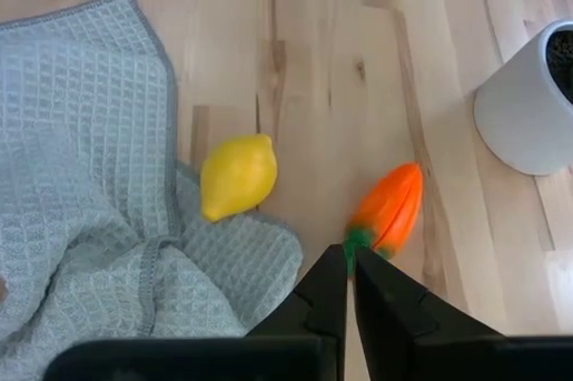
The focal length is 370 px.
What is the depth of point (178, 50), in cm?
26.3
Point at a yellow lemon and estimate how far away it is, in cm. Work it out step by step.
Position in the image: (239, 168)
Endpoints: (200, 188), (276, 162)
Span in pixels = √((276 − 200)² + (188 − 162)²) = 80 px
Real span ≈ 4.7 cm
Depth = focal length × real span / span in pixels = 370 × 4.7 / 80 = 21.7 cm
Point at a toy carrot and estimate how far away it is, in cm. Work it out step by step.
Position in the image: (383, 221)
Endpoints: (360, 204), (409, 235)
Span in pixels = √((409 − 360)² + (235 − 204)²) = 58 px
Real span ≈ 3.6 cm
Depth = focal length × real span / span in pixels = 370 × 3.6 / 58 = 23.0 cm
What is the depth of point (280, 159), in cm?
25.5
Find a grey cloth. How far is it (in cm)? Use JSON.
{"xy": [118, 268], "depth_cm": 15.8}
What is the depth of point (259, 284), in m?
0.204
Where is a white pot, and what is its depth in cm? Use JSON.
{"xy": [539, 133], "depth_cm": 25.9}
